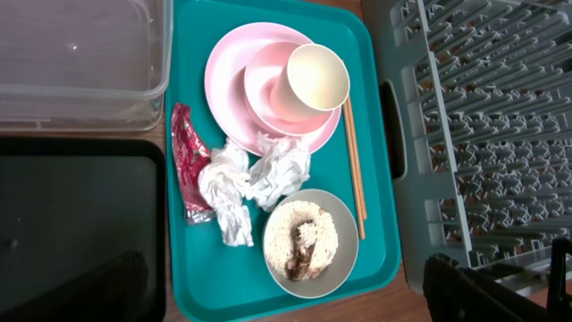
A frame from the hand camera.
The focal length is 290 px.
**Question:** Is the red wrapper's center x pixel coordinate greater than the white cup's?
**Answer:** no

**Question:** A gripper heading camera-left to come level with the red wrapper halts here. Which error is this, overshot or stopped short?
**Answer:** stopped short

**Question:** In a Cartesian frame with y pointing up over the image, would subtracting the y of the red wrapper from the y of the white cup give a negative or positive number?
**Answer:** positive

